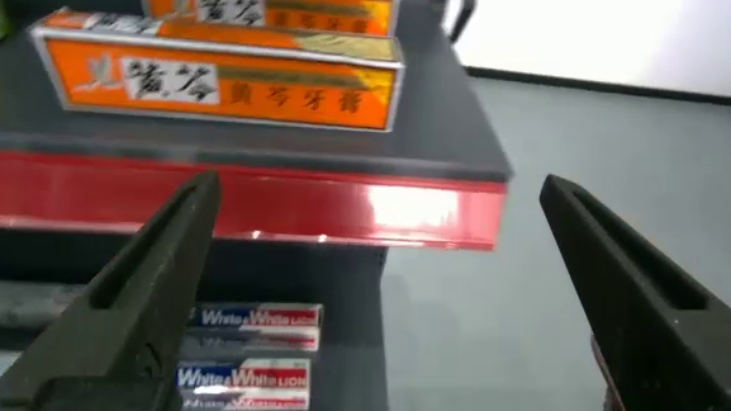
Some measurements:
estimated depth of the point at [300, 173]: 9.2 inches.
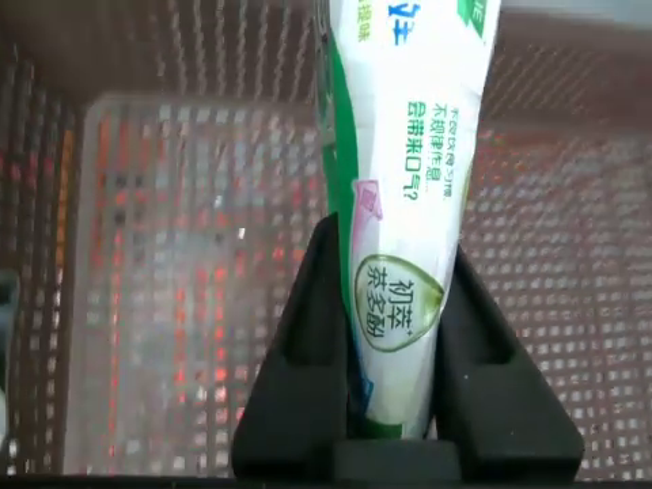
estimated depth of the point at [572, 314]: 11.3 inches.
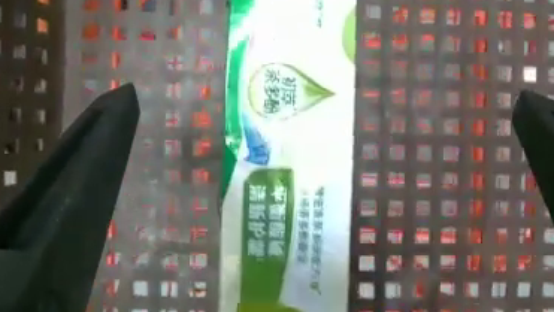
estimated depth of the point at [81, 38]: 7.3 inches.
